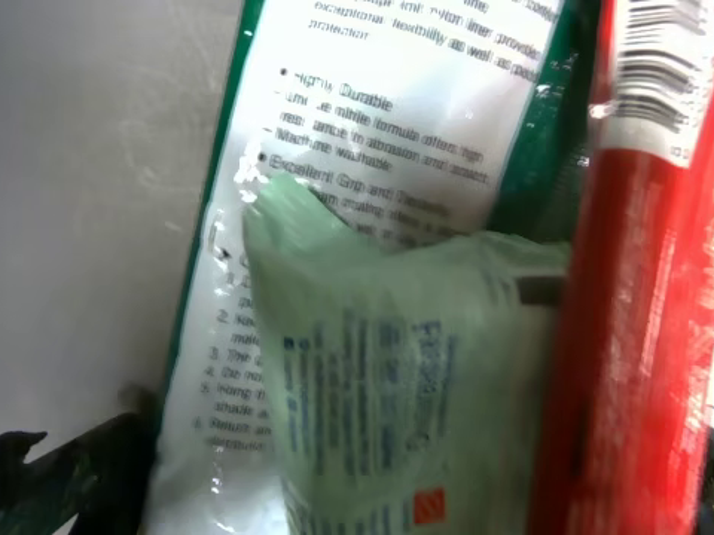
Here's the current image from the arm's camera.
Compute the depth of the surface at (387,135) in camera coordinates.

around 3.4 inches

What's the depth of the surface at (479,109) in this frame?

around 3.4 inches

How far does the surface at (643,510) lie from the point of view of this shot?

around 2.3 inches

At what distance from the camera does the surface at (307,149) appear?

around 3.5 inches

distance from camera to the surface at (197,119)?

around 3.6 inches

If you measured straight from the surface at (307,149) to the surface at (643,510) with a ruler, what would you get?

around 3.0 inches

